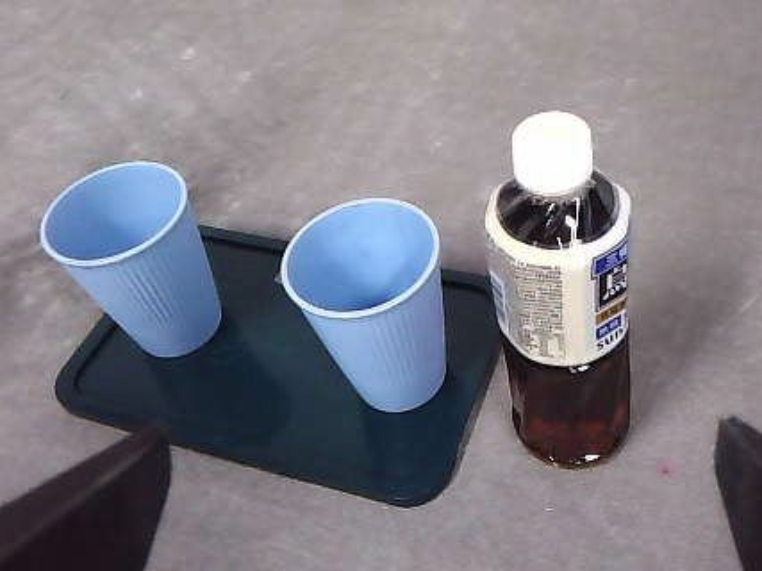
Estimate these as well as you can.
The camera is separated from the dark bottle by 32.8 cm.
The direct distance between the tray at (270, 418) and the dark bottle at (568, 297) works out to 22.6 cm.
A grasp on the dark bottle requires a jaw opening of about 5.8 cm.
